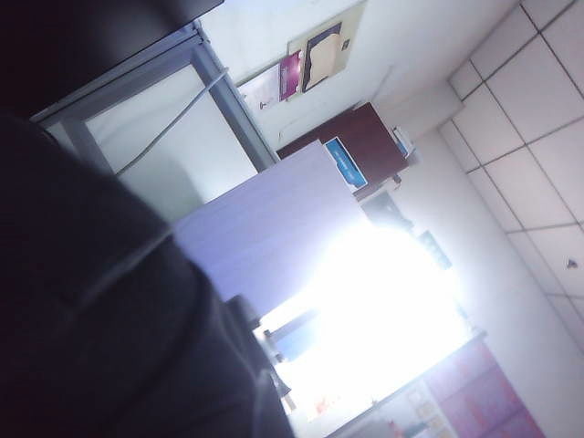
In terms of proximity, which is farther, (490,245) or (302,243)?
(490,245)

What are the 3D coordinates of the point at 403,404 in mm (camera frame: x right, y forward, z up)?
(631, 2527, -1121)

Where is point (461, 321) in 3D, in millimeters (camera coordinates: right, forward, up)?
(994, 2560, -625)

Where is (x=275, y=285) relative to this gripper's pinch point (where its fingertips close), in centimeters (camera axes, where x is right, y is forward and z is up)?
(-2.8, 52.3, -5.9)

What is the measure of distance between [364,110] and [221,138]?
4.885 ft

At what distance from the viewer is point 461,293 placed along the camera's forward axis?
289.9 centimetres

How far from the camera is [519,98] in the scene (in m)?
2.351

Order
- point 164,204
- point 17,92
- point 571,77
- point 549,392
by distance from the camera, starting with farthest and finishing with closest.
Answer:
point 549,392
point 571,77
point 164,204
point 17,92

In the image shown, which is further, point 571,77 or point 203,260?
point 571,77

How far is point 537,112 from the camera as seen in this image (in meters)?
2.301

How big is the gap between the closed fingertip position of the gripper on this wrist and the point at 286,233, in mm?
528

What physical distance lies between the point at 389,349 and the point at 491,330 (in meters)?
0.913

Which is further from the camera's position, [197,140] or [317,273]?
[197,140]

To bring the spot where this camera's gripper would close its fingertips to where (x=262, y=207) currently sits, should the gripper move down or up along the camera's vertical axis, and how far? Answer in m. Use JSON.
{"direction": "up", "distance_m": 0.057}

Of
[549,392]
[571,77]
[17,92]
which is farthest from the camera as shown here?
[549,392]

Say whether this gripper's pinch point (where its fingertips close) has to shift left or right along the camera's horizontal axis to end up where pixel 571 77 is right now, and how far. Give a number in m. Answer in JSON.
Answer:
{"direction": "right", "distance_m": 1.329}

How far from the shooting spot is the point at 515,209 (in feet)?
9.325

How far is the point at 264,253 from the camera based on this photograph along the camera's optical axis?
0.620 m

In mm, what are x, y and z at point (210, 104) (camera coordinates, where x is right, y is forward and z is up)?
(-161, 746, 208)

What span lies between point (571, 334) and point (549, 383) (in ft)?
1.264

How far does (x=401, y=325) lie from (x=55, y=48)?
7.671 ft

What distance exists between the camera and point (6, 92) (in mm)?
506

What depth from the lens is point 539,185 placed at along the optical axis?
2551 mm

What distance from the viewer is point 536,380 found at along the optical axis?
288.2 cm

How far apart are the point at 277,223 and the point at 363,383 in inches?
81.45

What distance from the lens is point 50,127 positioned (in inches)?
28.26

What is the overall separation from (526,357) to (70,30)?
326.0cm
